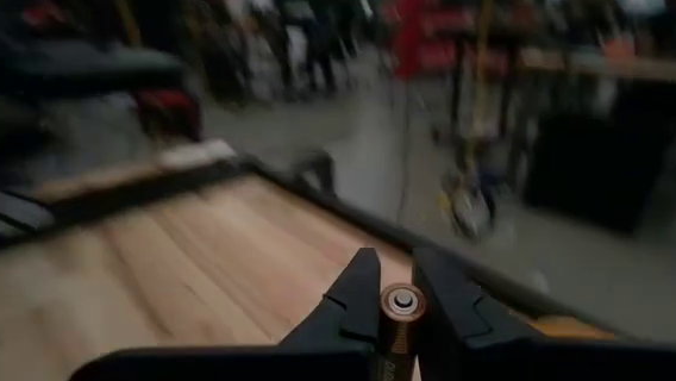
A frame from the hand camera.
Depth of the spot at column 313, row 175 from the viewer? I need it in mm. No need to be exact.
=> 604
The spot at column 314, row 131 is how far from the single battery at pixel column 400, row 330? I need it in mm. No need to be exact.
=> 3753
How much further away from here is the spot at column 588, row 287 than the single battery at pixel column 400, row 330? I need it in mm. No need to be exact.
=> 1545
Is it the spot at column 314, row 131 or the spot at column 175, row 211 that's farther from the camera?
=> spot at column 314, row 131
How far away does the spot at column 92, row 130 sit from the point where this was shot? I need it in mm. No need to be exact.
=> 3462
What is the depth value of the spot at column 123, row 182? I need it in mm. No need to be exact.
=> 589
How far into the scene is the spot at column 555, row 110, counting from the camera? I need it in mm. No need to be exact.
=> 2109
